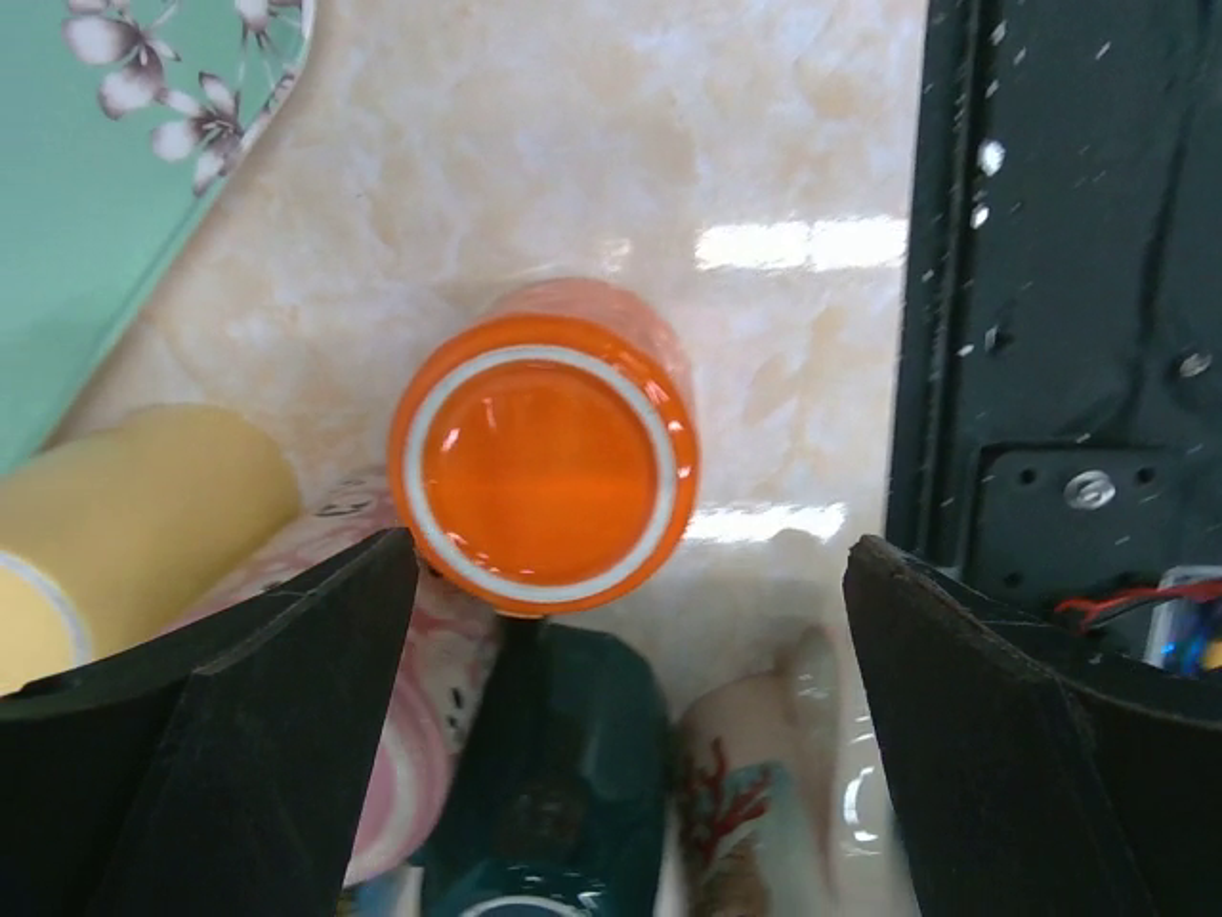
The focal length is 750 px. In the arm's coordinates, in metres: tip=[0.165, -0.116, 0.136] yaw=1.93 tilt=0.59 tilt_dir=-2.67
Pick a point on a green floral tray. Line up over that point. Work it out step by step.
Green floral tray: at (146, 100)
Going straight down, the gripper lands at: (640, 485)
Gap right in the image ≈ -0.169 m
Gap up in the image ≈ 0.107 m
Image right, in the arm's axes = (cos(yaw), sin(yaw)) = (cos(1.93), sin(1.93)) = (-0.352, 0.936)
Image up, in the arm's axes = (-sin(yaw), cos(yaw)) = (-0.936, -0.352)
Move = gap right × image right + gap up × image up = -0.169 × (-0.352, 0.936) + 0.107 × (-0.936, -0.352) = (-0.041, -0.196) m
New position = tip + move = (0.165, -0.116) + (-0.041, -0.196) = (0.124, -0.312) m
Distance to move = √((-0.041)² + (-0.196)²) = 0.200 m
Lined up to begin with (within 0.02 m)? 0.200 ≥ 0.02, so no
